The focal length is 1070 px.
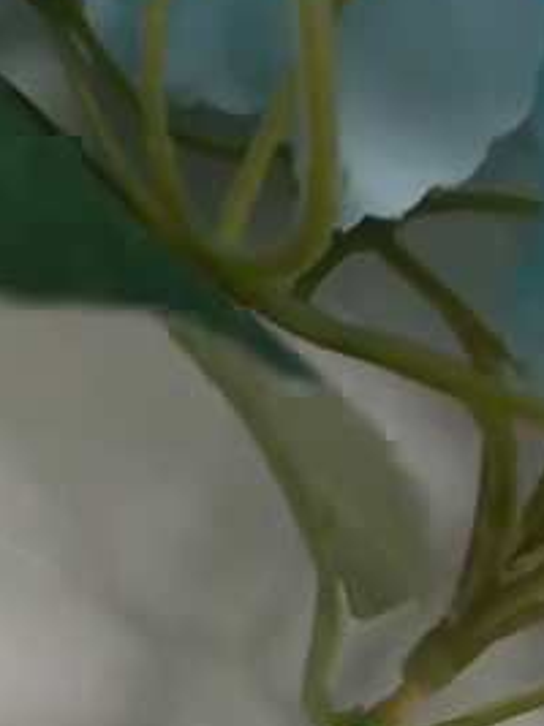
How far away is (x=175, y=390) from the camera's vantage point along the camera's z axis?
110 mm

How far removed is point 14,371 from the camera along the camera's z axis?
0.109m

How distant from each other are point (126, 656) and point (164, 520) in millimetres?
16

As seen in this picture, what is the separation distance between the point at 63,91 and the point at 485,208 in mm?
42

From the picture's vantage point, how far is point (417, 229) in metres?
0.107

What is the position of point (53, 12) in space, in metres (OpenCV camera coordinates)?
(-0.019, -0.030, 0.095)

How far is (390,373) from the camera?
0.359 feet

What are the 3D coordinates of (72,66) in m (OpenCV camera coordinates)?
(-0.018, -0.026, 0.098)

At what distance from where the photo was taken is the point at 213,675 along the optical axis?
11.5cm

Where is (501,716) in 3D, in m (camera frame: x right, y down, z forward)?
(0.026, 0.040, 0.117)

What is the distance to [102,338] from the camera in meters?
0.109

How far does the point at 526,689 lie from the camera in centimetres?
11.7

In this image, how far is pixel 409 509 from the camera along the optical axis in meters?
0.113

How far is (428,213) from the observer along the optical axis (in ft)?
0.350

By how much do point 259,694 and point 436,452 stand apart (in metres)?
0.033

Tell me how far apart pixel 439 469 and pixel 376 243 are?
2.4 cm
